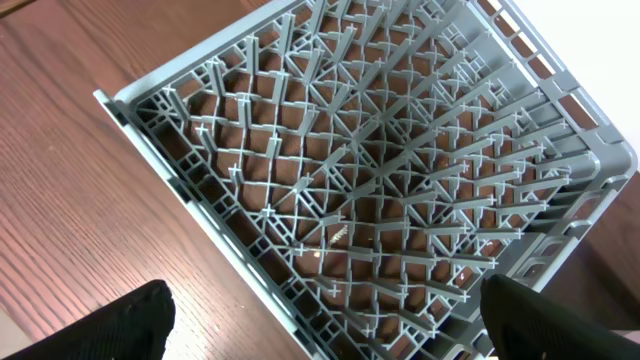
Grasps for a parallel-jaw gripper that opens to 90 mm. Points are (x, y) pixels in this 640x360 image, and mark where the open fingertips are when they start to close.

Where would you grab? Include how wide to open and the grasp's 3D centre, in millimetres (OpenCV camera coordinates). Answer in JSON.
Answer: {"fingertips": [[384, 303], [388, 273]], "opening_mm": 40, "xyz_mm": [85, 142, 426]}

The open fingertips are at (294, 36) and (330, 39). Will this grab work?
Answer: No

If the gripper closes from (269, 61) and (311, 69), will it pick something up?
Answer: No

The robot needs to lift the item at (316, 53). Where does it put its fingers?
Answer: [[292, 58], [333, 70]]

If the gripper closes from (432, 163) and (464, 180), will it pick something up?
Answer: No

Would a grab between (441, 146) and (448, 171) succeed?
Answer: No

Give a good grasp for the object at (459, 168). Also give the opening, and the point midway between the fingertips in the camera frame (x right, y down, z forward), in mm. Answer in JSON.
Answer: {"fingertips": [[445, 159], [453, 182]], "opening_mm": 36, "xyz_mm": [185, -13, 471]}

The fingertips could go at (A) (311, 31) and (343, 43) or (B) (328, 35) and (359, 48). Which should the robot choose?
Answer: B

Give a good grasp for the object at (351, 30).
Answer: [[331, 37], [354, 49]]

